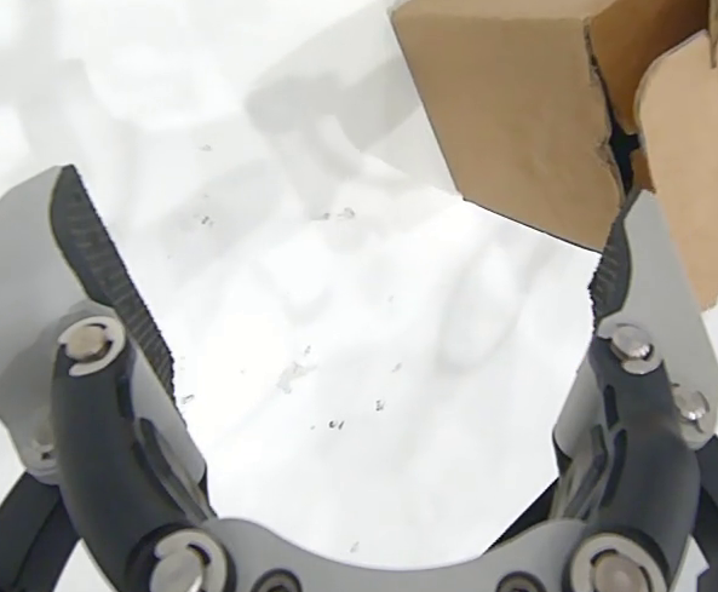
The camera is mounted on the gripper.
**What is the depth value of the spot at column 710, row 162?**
Looking through the camera, the spot at column 710, row 162 is about 14.4 centimeters away.

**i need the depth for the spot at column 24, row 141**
The spot at column 24, row 141 sits 14.9 centimeters from the camera.

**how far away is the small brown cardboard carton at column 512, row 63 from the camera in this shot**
Seen from the camera, the small brown cardboard carton at column 512, row 63 lies at a depth of 14.9 centimeters.

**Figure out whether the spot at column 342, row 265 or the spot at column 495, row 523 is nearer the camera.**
The spot at column 495, row 523 and the spot at column 342, row 265 differ in depth, and the closer of them is the spot at column 342, row 265.

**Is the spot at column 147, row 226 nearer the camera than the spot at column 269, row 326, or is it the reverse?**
Out of the spot at column 147, row 226 and the spot at column 269, row 326, closest to the camera is the spot at column 147, row 226.

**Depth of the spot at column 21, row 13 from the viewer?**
The distance from the camera to the spot at column 21, row 13 is 13.6 centimeters.

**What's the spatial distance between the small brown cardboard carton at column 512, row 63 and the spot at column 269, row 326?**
A straight line from the small brown cardboard carton at column 512, row 63 to the spot at column 269, row 326 would be 12.2 centimeters long.

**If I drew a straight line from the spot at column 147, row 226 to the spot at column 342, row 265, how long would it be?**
A string stretched from the spot at column 147, row 226 to the spot at column 342, row 265 would measure 7.2 centimeters.

